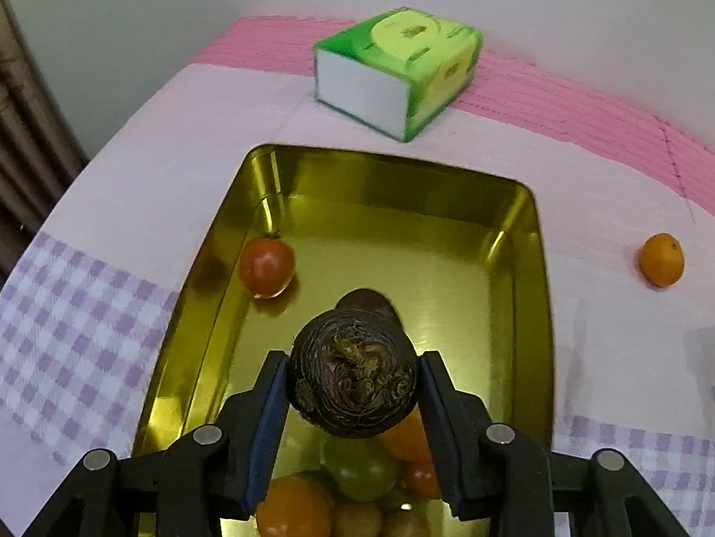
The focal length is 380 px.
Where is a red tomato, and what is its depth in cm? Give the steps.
Position in the image: (267, 267)
Endpoints: (256, 237), (279, 296)
Size in pixels = sqrt((279 - 256)^2 + (296 - 237)^2) = 63 px
Actual size: about 3.5 cm
Depth = focal length * actual size / size in pixels = 380 * 3.5 / 63 = 21.1 cm
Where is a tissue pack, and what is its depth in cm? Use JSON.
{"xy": [401, 67], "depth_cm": 25.0}
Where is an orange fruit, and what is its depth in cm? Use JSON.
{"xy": [295, 519], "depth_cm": 13.3}
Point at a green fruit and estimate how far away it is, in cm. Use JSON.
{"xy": [360, 469], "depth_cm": 14.6}
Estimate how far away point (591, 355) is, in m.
0.20
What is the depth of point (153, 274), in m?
0.23
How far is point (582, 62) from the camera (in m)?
0.35
